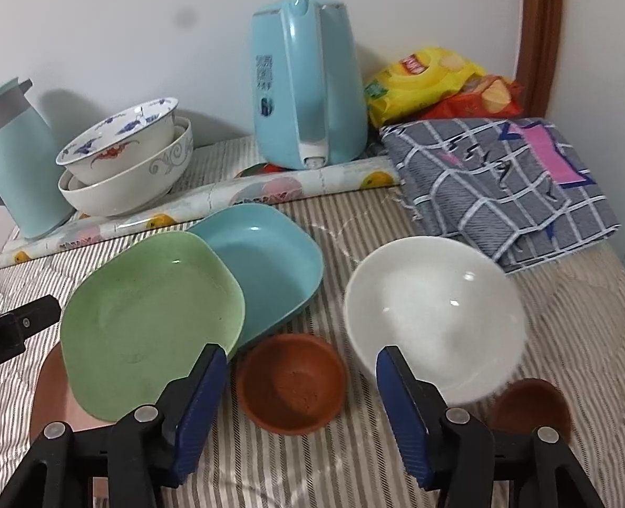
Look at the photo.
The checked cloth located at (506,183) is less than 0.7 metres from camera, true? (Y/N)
Y
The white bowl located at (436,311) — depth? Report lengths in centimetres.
22.7
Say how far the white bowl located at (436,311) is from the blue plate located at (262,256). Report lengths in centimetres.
16.1
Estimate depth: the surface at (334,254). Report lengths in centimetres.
30.3
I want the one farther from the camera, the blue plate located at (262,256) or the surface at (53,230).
surface at (53,230)
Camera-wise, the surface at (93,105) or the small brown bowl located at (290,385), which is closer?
small brown bowl located at (290,385)
